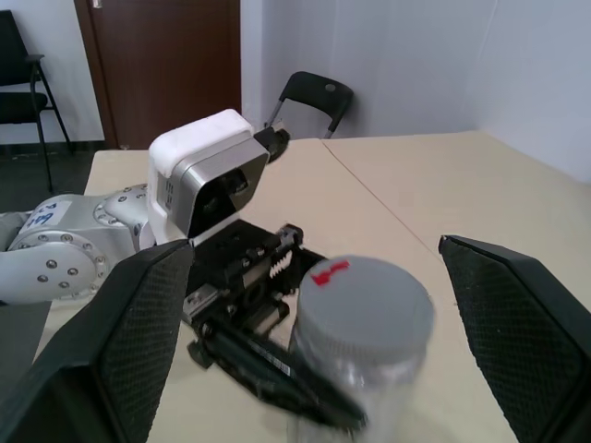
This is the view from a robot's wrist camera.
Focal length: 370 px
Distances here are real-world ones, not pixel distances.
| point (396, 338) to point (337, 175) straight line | 0.470 m |
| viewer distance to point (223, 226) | 0.190 m |
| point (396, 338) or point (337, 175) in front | Point (396, 338) |
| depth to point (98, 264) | 0.226 m |
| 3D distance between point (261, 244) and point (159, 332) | 0.107 m |
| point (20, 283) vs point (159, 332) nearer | Point (159, 332) |
